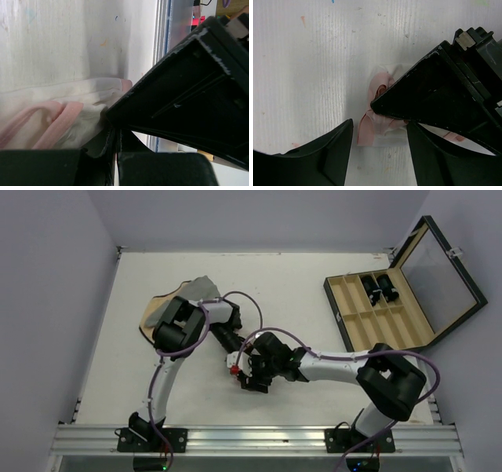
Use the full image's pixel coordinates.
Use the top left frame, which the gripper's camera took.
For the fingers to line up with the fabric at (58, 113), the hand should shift 0.03m left.
